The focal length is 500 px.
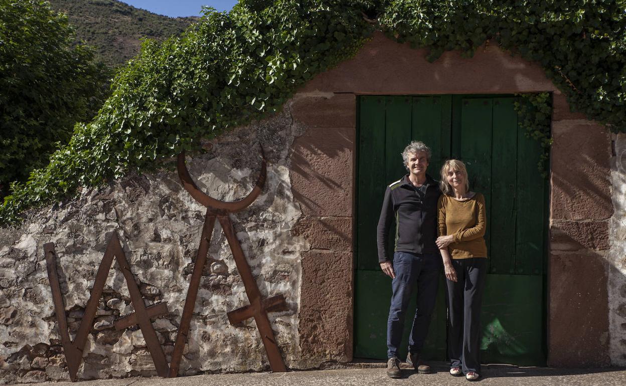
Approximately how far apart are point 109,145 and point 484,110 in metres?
2.90

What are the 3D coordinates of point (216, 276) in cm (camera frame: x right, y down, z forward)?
(-74, 64, 387)

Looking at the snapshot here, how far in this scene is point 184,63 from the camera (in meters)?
3.88

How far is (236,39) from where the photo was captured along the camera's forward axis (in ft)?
12.6

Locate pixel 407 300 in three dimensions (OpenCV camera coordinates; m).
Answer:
(0.66, 0.75, 3.51)

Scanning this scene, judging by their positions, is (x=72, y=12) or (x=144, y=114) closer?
(x=144, y=114)

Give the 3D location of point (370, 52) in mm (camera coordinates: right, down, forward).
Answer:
(437, -1061, 3793)

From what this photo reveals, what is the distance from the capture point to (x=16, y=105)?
21.8 feet

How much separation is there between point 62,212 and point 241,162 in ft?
4.85

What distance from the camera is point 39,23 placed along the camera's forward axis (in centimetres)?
759

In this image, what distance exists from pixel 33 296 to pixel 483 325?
347 centimetres

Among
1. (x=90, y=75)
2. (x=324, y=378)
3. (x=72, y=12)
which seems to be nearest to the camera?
(x=324, y=378)

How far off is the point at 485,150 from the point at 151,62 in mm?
2688

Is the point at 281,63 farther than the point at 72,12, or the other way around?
the point at 72,12

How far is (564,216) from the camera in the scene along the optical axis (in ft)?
11.9

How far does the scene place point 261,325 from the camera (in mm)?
3816

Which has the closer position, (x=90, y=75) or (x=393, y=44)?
(x=393, y=44)

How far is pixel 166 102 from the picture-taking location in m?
3.83

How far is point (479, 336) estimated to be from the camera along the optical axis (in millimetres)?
3480

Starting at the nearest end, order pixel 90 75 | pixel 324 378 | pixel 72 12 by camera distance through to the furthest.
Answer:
1. pixel 324 378
2. pixel 90 75
3. pixel 72 12

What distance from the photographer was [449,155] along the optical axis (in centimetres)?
385

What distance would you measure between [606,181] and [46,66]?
23.6 feet

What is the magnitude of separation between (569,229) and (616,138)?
73 centimetres
